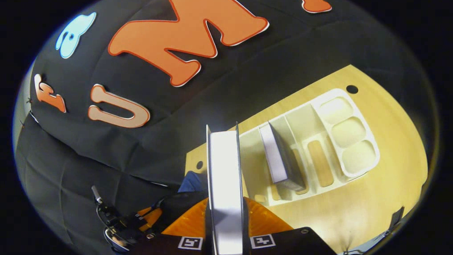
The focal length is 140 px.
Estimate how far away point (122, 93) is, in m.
0.394
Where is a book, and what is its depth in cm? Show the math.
Location: (224, 188)
Edges: (208, 192), (242, 191)
Apparent size = √((242 − 208)² + (192 − 191)²) = 34 px
Real size ≈ 3.3 cm
Distance = focal length × real size / apparent size = 140 × 3.3 / 34 = 13.6 cm
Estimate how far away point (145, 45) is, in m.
0.259
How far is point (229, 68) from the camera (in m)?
0.401
